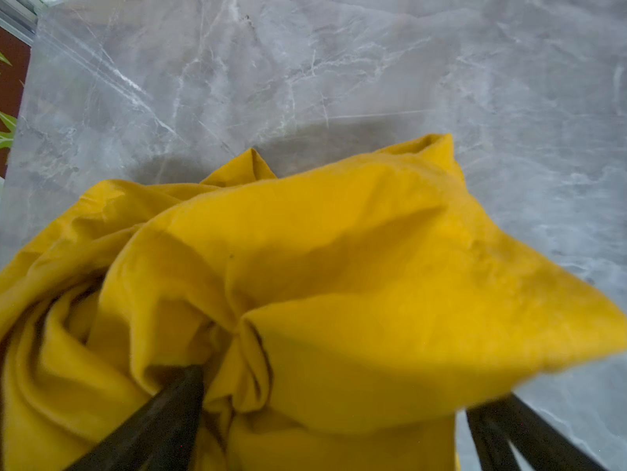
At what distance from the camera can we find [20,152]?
266 millimetres

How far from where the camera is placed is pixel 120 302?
3.60 inches

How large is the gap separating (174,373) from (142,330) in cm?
1.7

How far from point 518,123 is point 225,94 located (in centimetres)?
19.8

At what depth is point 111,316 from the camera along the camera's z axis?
9.5cm

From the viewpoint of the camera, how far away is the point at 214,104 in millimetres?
207

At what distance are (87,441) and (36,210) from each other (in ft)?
0.811

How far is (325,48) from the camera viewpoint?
18.6 cm

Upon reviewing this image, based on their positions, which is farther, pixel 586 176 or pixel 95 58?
pixel 95 58

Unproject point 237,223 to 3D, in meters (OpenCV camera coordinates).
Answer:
(-0.024, -0.004, 0.089)

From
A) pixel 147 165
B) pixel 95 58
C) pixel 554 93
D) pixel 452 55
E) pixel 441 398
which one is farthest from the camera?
pixel 95 58

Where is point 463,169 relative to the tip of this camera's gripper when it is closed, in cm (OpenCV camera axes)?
(7.9, -8.5, 4.9)

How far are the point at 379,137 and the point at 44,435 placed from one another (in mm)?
180

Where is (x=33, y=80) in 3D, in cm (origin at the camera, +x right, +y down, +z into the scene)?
(-27.3, -14.2, 28.0)

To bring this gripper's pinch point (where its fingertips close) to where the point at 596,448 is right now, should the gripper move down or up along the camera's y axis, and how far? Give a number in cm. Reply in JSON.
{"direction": "down", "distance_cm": 3.8}

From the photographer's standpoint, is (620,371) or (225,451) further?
(620,371)

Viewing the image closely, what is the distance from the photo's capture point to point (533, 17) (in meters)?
0.146

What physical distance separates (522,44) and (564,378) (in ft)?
0.560

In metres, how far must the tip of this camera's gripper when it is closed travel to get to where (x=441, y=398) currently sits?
0.042

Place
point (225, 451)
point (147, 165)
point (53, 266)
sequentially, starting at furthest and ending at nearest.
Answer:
1. point (147, 165)
2. point (53, 266)
3. point (225, 451)

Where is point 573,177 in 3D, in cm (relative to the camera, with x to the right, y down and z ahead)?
(13.5, -2.8, 12.6)

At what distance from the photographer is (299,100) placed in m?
0.185

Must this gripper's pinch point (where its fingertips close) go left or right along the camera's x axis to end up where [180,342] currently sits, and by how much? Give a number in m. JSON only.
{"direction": "left", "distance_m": 0.049}

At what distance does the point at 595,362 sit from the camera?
0.367ft

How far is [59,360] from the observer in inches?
3.46

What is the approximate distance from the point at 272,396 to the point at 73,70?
339mm

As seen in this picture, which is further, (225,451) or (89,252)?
(89,252)
